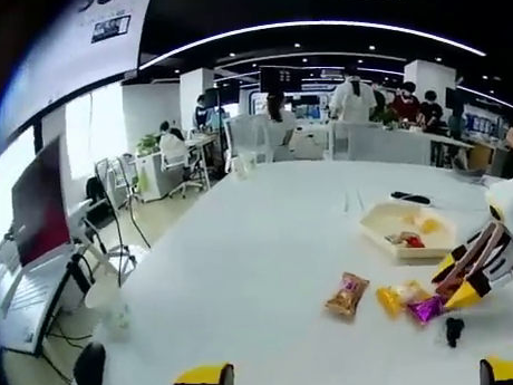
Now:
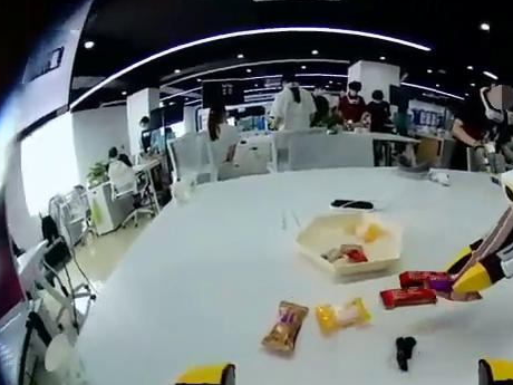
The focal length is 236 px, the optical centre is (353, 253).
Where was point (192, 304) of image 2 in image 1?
[253, 266]
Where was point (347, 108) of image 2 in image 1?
[401, 106]
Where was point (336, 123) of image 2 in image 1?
[391, 120]
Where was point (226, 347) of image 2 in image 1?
[287, 308]
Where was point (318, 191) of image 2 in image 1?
[378, 182]
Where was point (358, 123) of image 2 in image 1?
[413, 122]
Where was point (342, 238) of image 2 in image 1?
[402, 226]
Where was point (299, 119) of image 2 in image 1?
[357, 112]
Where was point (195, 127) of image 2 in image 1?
[248, 110]
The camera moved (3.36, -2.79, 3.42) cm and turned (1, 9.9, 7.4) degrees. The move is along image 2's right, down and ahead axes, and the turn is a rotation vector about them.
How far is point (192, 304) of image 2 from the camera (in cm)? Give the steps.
Match in image 1: (253, 266)
Lens distortion: too large to triangulate
Depth by eye ≈ 32.4 cm
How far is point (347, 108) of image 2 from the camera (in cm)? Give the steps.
Match in image 1: (401, 106)
Lens distortion: too large to triangulate
Depth by eye ≈ 361.1 cm
